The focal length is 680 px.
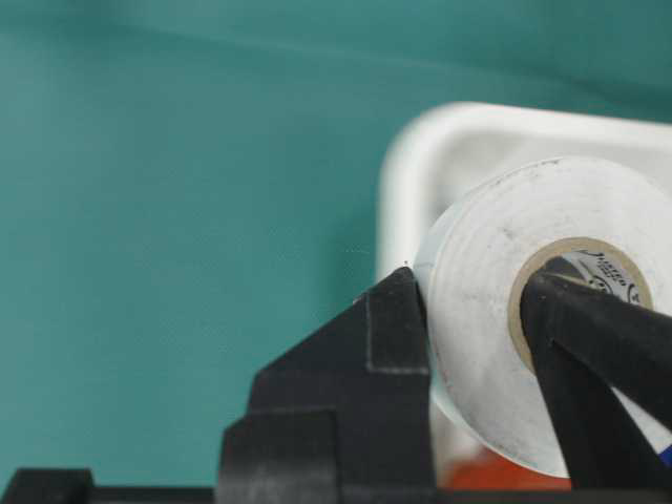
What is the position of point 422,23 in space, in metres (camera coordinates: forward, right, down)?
(0.277, 0.037, -0.097)

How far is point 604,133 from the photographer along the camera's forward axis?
0.241 meters

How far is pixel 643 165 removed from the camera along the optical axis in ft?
0.857

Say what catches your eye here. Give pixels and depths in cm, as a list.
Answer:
- white tape roll (494, 305): 14.1 cm

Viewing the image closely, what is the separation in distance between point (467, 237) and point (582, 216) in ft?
0.083

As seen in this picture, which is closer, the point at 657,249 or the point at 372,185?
the point at 657,249

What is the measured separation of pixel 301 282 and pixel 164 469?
7.8cm

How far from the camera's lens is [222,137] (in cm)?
24.8

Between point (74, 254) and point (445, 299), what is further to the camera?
point (74, 254)

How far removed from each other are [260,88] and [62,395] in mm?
129

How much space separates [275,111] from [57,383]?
122 millimetres

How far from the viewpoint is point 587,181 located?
144mm

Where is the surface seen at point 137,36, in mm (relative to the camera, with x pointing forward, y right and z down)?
(247, -70, -82)

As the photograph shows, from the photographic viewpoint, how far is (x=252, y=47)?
257 mm

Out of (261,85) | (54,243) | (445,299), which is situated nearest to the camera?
(445,299)

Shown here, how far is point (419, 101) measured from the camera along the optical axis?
0.271 meters

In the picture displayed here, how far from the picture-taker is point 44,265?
0.738 ft

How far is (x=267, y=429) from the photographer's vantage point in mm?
78
